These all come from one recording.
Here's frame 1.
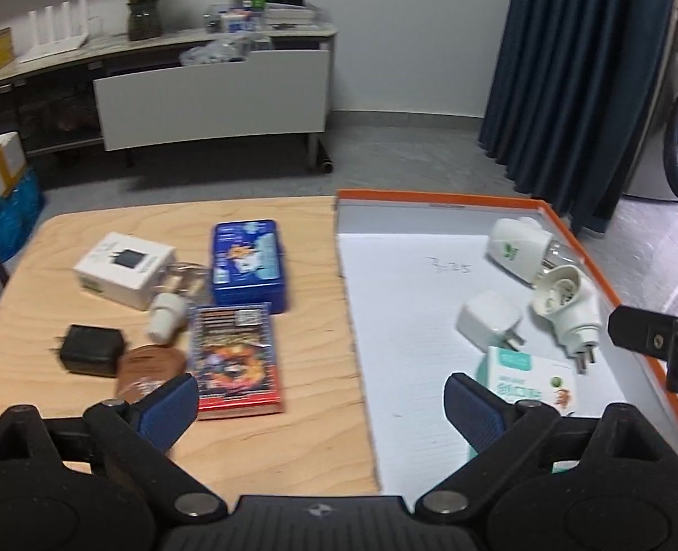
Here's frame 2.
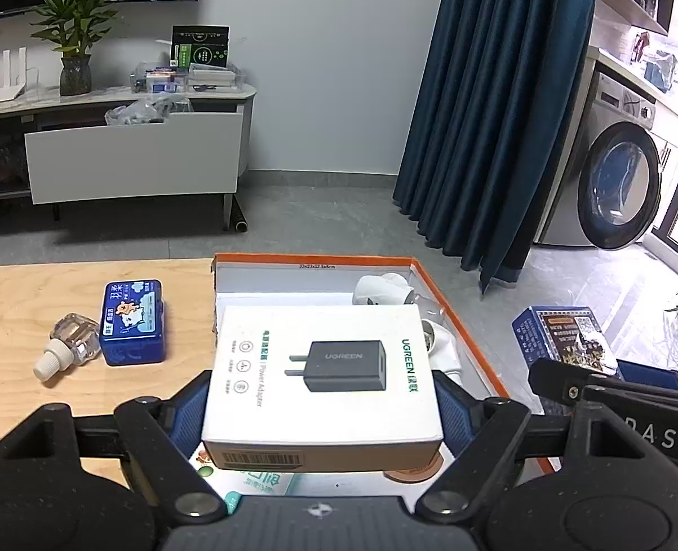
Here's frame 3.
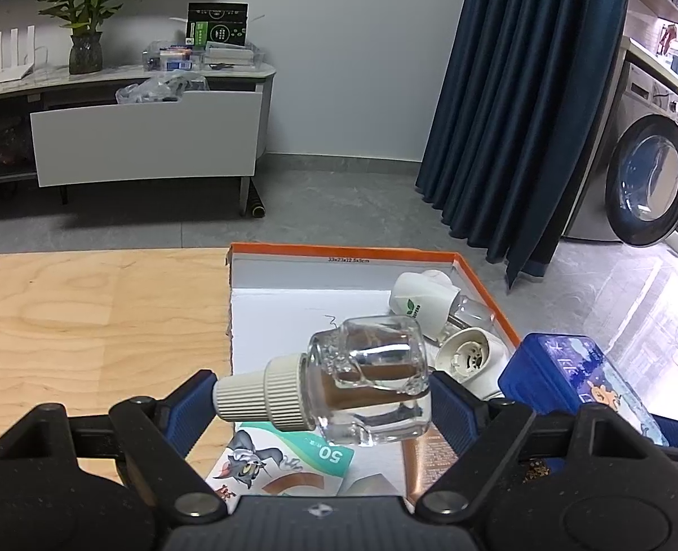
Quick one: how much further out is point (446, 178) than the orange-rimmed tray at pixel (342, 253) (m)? 1.083 meters
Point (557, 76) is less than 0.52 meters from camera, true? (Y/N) N
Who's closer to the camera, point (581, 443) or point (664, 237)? Point (581, 443)
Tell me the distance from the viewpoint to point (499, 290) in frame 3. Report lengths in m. 1.195 meters
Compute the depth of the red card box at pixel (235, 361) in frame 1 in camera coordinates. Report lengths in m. 0.267 meters
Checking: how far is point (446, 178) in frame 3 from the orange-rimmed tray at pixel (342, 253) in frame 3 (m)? 1.198 meters
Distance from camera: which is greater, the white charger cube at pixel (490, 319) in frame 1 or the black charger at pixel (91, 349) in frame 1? The white charger cube
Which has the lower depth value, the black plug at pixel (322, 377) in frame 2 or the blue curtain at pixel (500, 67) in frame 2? The black plug
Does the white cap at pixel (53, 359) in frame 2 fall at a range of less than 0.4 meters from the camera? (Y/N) Y
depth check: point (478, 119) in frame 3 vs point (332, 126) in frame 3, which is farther Point (332, 126) in frame 3
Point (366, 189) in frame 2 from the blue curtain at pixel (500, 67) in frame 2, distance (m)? 0.849 meters
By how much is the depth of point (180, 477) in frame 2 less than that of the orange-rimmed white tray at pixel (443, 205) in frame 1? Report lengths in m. 0.336 meters
